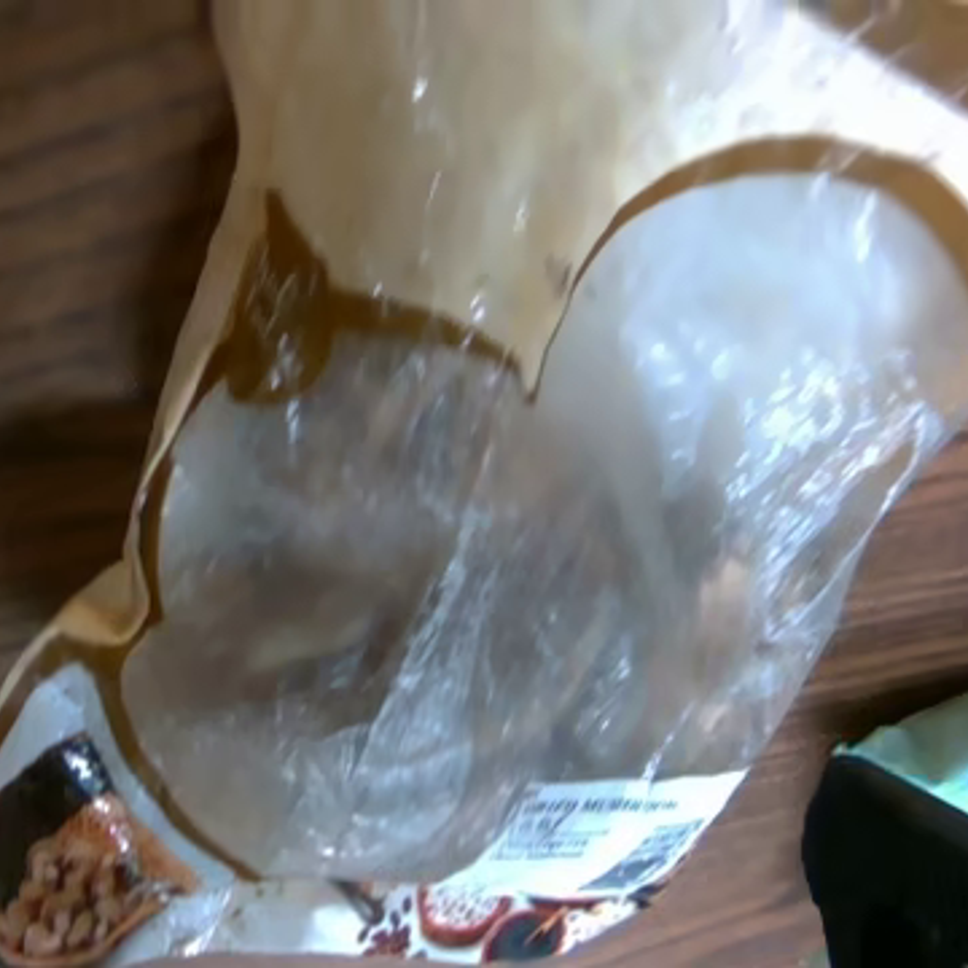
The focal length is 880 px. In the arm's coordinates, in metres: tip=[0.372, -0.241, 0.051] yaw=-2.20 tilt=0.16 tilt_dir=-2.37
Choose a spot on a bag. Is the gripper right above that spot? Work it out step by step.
Bag: at (504, 541)
Going straight down, the gripper lands at: (340, 680)
Gap right in the image ≈ 0.020 m
Gap up in the image ≈ 0.020 m
Image right, in the arm's axes = (cos(yaw), sin(yaw)) = (cos(-2.20), sin(-2.20)) = (-0.589, -0.808)
Image up, in the arm's axes = (-sin(yaw), cos(yaw)) = (0.808, -0.589)
Move = gap right · image right + gap up · image up = 0.020 · (-0.589, -0.808) + 0.020 · (0.808, -0.589) = (0.004, -0.028) m
New position = tip + move = (0.372, -0.241) + (0.004, -0.028) = (0.376, -0.269) m
Length of the move = √(0.004² + (-0.028)²) = 0.028 m
Lined up (within 0.02 m)? 0.028 ≥ 0.02, so no
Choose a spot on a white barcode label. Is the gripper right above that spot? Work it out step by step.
White barcode label: at (598, 813)
Going straight down, the gripper lands at: (340, 680)
Gap right in the image ≈ 0.039 m
Gap up in the image ≈ -0.032 m
Image right, in the arm's axes = (cos(yaw), sin(yaw)) = (cos(-2.20), sin(-2.20)) = (-0.589, -0.808)
Image up, in the arm's axes = (-sin(yaw), cos(yaw)) = (0.808, -0.589)
Move = gap right · image right + gap up · image up = 0.039 · (-0.589, -0.808) + (-0.032) · (0.808, -0.589) = (-0.049, -0.013) m
New position = tip + move = (0.372, -0.241) + (-0.049, -0.013) = (0.323, -0.254) m
Length of the move = √((-0.049)² + (-0.013)²) = 0.051 m
Lined up (within 0.02 m)? 0.051 ≥ 0.02, so no
